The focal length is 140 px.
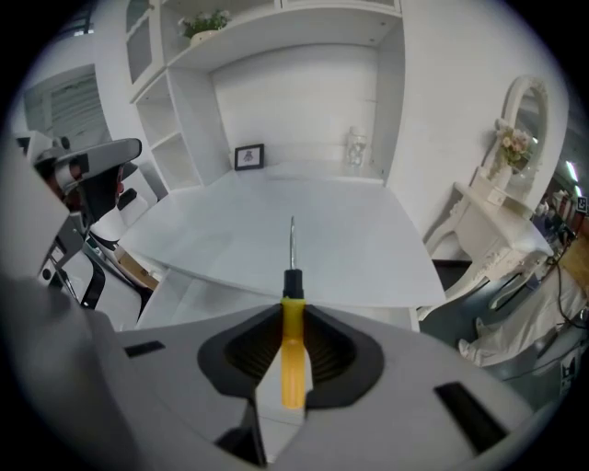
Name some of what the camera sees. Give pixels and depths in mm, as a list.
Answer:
- screwdriver (292, 353): 96 mm

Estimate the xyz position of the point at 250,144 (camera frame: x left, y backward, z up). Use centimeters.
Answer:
(21.5, -57.8, 43.9)

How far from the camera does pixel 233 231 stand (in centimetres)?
28.6

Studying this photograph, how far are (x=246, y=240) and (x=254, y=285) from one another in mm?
102

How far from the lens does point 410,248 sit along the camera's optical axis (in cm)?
21.4

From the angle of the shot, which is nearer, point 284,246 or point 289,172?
point 284,246

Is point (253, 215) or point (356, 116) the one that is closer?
point (253, 215)

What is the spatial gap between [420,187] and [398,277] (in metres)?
0.673

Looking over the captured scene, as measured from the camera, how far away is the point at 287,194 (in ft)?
1.248

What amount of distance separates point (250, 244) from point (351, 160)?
1.576ft

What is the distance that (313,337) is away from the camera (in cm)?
8.5

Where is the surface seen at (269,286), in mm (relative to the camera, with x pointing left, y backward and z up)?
(38, -189, -72)

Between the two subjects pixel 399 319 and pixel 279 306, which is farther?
pixel 399 319

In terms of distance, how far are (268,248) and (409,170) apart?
2.365 feet

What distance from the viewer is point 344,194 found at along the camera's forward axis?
360mm

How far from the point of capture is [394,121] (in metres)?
0.272

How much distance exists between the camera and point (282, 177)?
46.1 centimetres

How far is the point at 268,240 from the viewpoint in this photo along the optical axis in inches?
10.13
